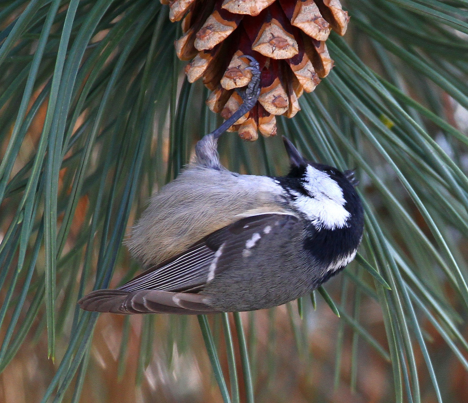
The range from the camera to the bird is 9.8 inches.
